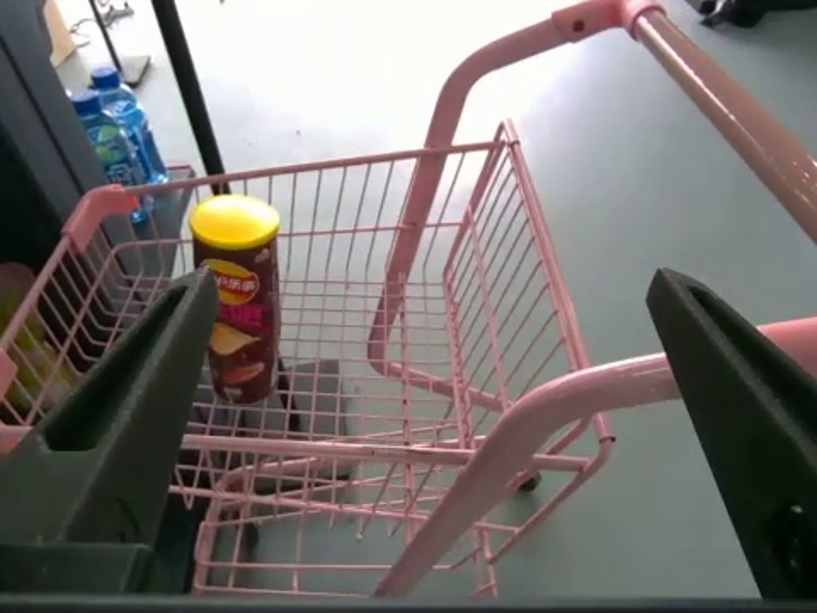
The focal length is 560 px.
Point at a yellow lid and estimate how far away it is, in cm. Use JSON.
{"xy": [232, 220], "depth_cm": 38.5}
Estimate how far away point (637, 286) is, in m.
1.329
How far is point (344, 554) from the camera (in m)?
0.841
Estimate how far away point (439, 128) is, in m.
0.503
